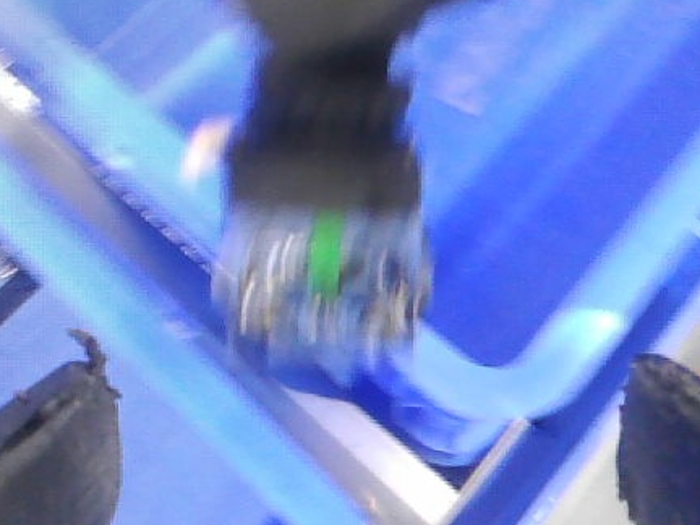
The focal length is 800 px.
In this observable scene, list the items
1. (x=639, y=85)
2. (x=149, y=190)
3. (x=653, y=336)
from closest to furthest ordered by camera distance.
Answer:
(x=149, y=190) < (x=639, y=85) < (x=653, y=336)

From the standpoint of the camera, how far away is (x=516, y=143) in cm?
44.6

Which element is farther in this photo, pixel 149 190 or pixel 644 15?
pixel 644 15

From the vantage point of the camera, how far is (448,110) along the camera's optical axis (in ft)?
1.494

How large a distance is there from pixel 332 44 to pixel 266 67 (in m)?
0.020

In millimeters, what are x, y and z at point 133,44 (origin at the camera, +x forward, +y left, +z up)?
(462, 126, 127)

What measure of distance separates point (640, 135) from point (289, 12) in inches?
13.46

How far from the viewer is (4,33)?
0.283 meters

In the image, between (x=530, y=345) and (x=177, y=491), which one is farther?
(x=177, y=491)

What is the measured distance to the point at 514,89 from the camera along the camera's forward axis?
0.459 meters

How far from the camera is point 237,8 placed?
0.147 m

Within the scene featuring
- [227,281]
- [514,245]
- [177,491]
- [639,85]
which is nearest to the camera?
[227,281]

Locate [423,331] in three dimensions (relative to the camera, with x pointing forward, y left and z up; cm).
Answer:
(24.4, -2.3, -2.1)

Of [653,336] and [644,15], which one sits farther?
[653,336]

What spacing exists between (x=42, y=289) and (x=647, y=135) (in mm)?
333

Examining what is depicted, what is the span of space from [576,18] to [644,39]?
41mm

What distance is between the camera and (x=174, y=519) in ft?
1.234

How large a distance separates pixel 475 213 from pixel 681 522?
343 mm

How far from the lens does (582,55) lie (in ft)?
1.527

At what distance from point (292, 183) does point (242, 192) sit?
1.2 cm

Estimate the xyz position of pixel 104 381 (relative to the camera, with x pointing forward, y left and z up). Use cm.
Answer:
(10.6, 3.2, -1.6)

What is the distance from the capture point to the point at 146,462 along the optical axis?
385 millimetres

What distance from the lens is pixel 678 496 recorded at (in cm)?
9.4
